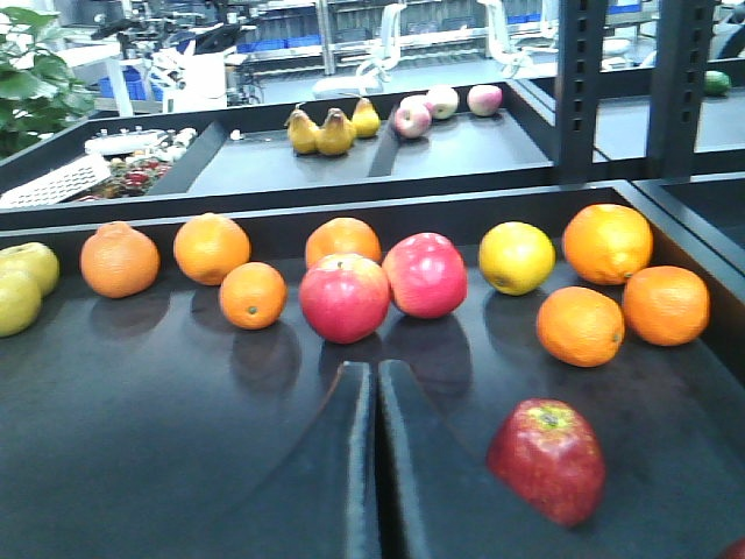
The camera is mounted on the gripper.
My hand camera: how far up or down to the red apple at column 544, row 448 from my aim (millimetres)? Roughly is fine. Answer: Go 166 millimetres down.
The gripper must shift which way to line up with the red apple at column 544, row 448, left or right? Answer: My answer: right.
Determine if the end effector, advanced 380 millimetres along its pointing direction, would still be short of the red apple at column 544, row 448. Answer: no
